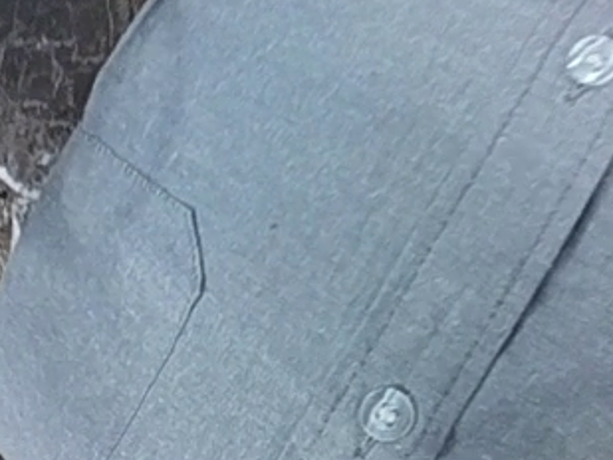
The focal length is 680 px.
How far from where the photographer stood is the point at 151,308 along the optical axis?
0.174m

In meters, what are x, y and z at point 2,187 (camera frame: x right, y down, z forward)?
(-0.121, -0.017, 0.252)

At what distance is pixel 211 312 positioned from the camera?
16.7cm

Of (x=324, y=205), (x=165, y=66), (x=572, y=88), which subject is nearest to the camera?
(x=572, y=88)

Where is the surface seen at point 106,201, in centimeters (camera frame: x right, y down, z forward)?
(-5.8, -0.8, 19.0)

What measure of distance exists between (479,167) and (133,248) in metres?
0.093

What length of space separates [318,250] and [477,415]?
0.052 m

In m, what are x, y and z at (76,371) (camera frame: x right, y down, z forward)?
(-0.066, 0.040, 0.183)

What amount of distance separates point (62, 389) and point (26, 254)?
4.7cm

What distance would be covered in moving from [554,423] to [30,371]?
150 millimetres

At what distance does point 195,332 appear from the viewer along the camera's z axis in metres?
0.168

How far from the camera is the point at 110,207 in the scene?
0.188 meters

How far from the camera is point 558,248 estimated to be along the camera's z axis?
0.137 m

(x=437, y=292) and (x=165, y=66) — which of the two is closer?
(x=437, y=292)

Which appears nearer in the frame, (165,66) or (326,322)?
(326,322)

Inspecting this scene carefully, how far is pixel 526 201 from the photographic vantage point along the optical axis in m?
0.141

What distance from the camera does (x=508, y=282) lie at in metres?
0.141

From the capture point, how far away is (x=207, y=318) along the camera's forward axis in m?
0.167

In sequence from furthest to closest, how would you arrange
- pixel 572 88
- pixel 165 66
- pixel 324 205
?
pixel 165 66
pixel 324 205
pixel 572 88

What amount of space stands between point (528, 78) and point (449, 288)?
0.051 meters

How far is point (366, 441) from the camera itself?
0.148m

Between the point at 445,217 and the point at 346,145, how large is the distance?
1.20 inches

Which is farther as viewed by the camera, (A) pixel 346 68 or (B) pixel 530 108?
(A) pixel 346 68
